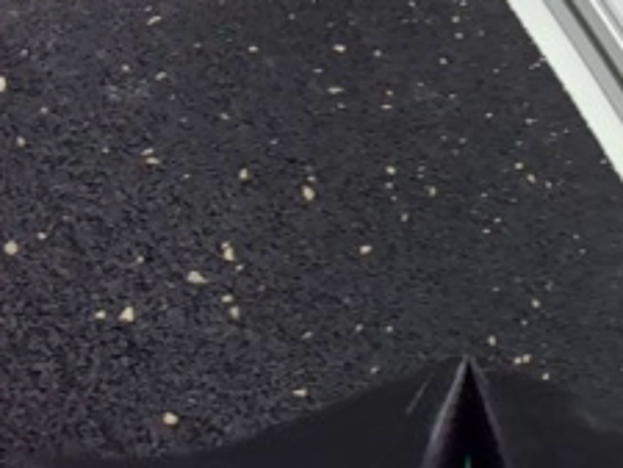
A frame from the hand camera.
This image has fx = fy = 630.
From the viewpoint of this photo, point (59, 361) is 205 millimetres away.
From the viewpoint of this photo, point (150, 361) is 221 millimetres away.
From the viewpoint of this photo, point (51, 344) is 206 millimetres away.
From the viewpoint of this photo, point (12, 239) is 212 millimetres away.
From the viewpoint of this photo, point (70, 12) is 254 millimetres away.
